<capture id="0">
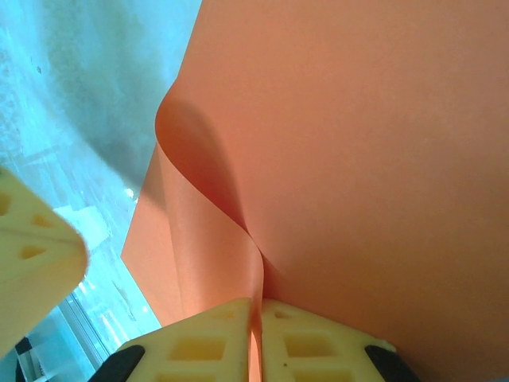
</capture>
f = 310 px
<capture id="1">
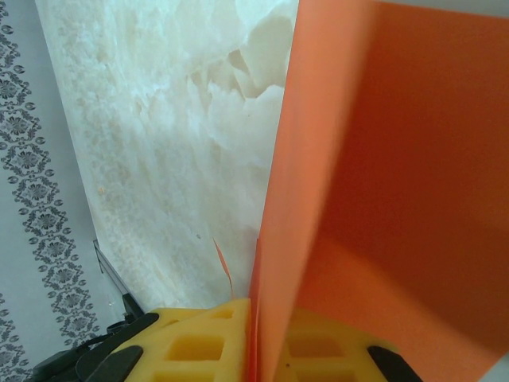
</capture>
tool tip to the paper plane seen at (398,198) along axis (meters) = 0.007
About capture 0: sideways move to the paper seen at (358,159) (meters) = 0.019 right
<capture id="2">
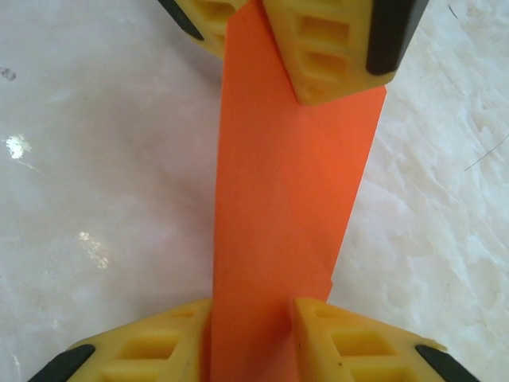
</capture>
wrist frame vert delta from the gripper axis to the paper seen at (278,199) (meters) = 0.030 up
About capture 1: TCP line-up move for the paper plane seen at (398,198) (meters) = 0.038 right, 0.035 up
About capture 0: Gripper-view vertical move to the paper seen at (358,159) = up
